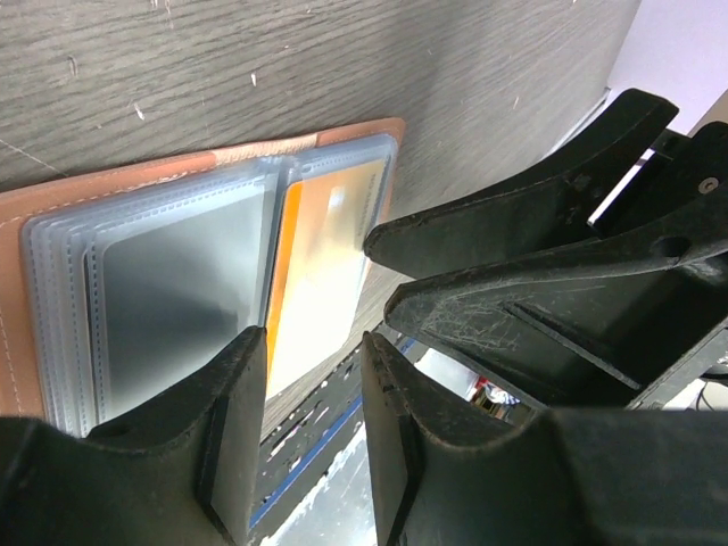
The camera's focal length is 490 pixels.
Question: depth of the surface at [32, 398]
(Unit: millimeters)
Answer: 104 millimeters, roughly.

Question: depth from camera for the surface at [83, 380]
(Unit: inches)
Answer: The camera is 4.3 inches from the surface at [83, 380].

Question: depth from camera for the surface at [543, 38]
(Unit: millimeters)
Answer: The surface at [543, 38] sits about 318 millimeters away.

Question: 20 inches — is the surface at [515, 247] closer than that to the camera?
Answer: Yes

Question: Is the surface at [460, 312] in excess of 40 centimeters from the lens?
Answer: No

